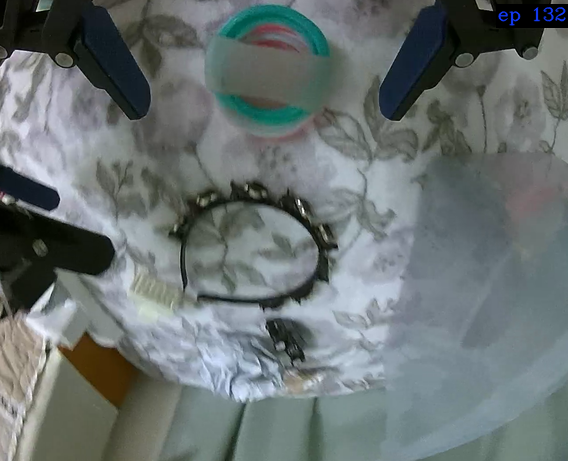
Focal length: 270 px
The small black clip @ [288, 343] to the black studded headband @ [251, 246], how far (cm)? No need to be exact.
12 cm.

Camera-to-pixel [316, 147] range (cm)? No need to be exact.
17 cm.

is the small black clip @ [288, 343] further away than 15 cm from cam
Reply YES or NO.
YES.

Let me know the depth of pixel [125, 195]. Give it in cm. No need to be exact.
19 cm.

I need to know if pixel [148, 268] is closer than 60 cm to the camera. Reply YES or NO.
YES.

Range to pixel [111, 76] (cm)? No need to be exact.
6 cm.

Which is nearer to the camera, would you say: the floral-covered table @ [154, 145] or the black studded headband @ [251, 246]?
The floral-covered table.

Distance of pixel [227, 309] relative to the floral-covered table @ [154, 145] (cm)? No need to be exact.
18 cm.

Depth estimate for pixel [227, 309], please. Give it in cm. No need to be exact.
27 cm.

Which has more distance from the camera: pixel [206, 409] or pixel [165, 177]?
Pixel [206, 409].

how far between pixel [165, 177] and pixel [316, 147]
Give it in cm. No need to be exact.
11 cm.

